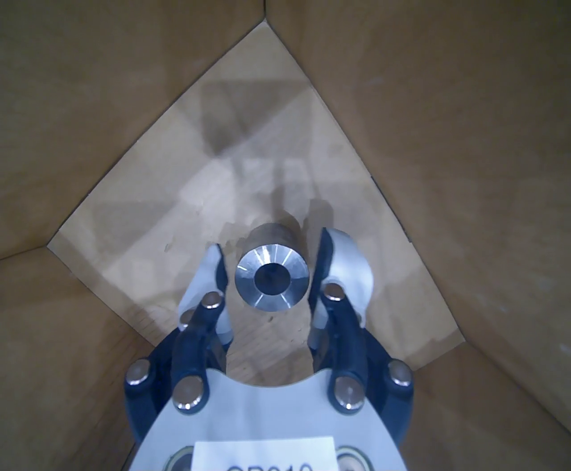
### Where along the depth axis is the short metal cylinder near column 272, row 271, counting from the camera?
approx. 11.6 cm

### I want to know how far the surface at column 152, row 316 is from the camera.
approx. 17.4 cm

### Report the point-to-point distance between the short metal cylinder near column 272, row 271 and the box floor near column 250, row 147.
approx. 8.2 cm

